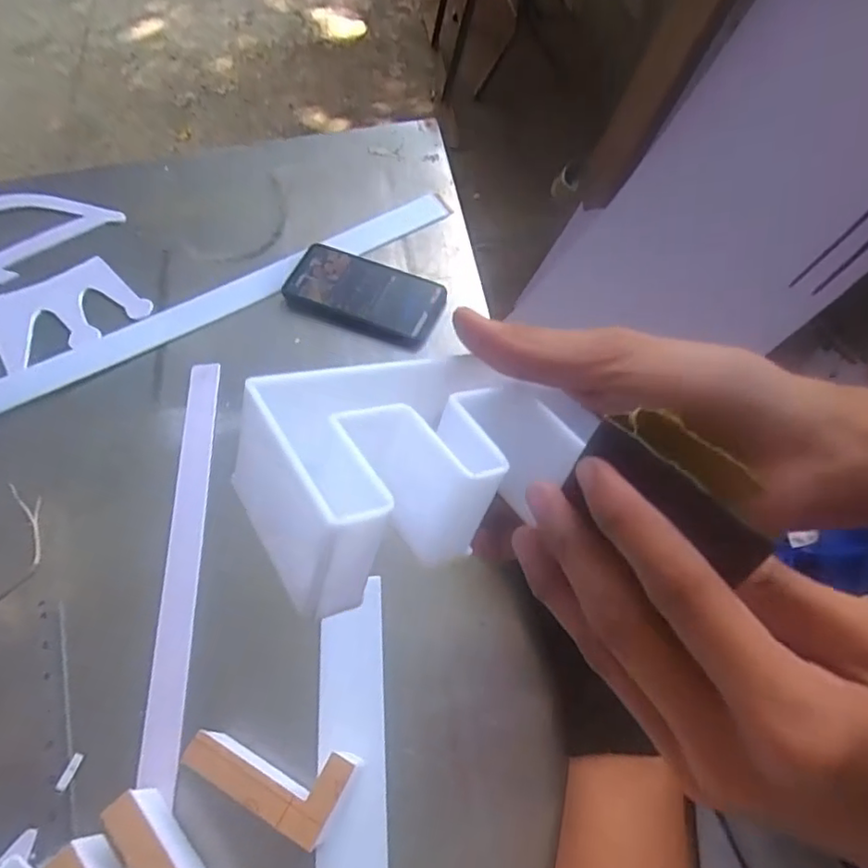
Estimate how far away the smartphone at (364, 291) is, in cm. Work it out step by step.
Edges: (292, 271), (437, 321)
Physical span across the line of sight: about 16.3 cm
Apparent span = sqrt((437 - 292)^2 + (321 - 271)^2) = 153 px
Focal length: about 610 px
Depth = focal length * physical span / apparent span = 610 * 16.3 / 153 = 65.0 cm
